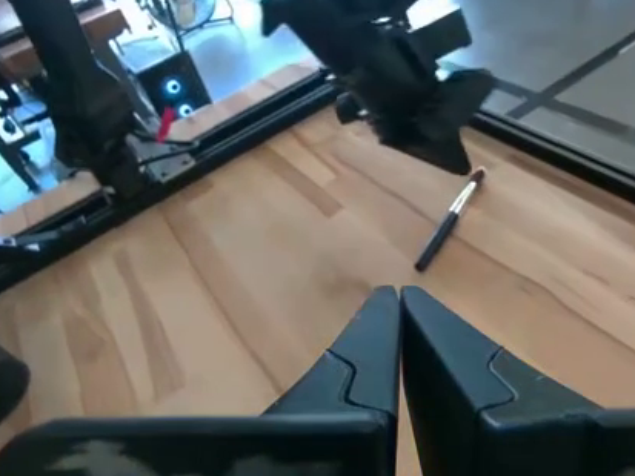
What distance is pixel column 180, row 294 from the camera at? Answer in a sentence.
It's 20.6 in away.
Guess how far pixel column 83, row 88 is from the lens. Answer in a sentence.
That's 21.1 in.
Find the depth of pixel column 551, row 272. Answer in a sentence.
It's about 16.1 in away.
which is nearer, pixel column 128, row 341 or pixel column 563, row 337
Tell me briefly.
Pixel column 563, row 337, I think.
